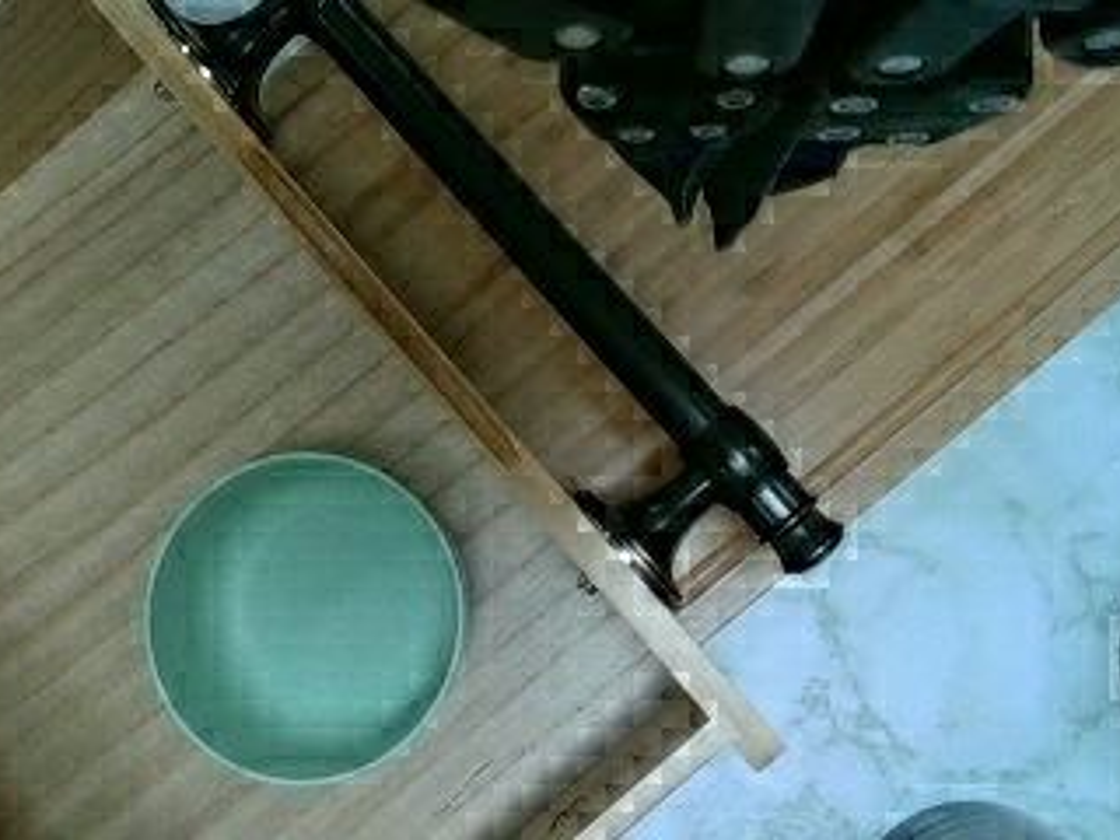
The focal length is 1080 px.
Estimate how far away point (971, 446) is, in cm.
43.6
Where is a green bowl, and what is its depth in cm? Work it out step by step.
Position in the image: (306, 582)
Endpoints: (223, 761), (386, 476)
Span in pixels = √((386 − 223)² + (761 − 476)²) = 328 px
Physical span ≈ 11.9 cm
Depth = focal length × physical span ÷ span in pixels = 1080 × 11.9 ÷ 328 = 39.2 cm
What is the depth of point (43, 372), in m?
0.446
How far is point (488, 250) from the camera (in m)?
0.442
